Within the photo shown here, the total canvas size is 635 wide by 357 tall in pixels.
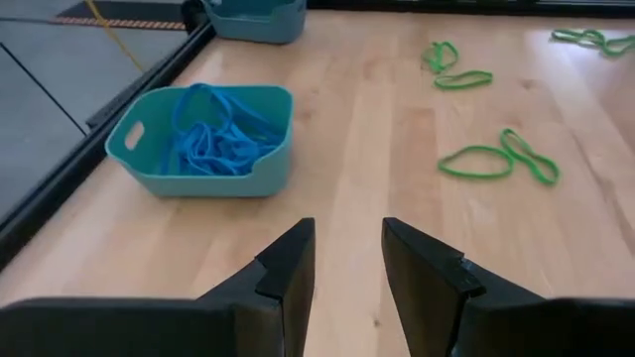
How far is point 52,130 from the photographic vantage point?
1.816 metres

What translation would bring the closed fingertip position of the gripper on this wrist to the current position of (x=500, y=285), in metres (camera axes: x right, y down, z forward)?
(0.025, 0.001, -0.047)

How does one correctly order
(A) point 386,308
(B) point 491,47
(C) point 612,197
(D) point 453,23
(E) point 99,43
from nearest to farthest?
1. (A) point 386,308
2. (C) point 612,197
3. (B) point 491,47
4. (D) point 453,23
5. (E) point 99,43

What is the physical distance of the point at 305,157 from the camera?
1.090ft

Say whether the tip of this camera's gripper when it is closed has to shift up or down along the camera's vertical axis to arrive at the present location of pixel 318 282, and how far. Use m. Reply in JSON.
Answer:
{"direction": "down", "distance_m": 0.056}

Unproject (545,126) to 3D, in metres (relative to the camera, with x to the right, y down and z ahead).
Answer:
(0.246, -0.060, 0.348)

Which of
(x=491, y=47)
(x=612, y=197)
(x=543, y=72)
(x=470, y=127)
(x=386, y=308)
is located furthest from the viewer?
(x=491, y=47)

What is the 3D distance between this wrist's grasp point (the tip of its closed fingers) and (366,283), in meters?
0.143

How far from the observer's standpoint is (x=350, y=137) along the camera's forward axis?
349mm

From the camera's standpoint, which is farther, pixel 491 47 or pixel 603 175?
pixel 491 47

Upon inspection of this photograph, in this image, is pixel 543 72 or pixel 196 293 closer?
pixel 196 293

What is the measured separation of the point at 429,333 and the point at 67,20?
3.983 m

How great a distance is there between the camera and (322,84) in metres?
0.420

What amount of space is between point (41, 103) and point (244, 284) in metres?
2.668

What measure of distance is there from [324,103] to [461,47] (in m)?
0.243

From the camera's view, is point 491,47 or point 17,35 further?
point 17,35

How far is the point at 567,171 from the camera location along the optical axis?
0.304 meters

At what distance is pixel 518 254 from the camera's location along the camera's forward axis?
24.9 centimetres

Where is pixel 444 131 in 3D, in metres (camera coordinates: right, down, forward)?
(0.136, -0.055, 0.349)

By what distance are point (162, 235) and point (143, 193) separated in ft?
0.192

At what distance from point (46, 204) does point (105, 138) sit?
0.298 ft

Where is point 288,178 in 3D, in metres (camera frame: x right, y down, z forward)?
(-0.031, -0.003, 0.313)

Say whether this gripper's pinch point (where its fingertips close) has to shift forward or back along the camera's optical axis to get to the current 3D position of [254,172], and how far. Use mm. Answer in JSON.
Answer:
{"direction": "forward", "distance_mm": 149}

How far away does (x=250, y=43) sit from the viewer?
50.9 cm

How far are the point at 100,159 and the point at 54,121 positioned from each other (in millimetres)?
2060

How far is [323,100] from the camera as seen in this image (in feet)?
1.304

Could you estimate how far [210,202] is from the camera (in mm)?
296
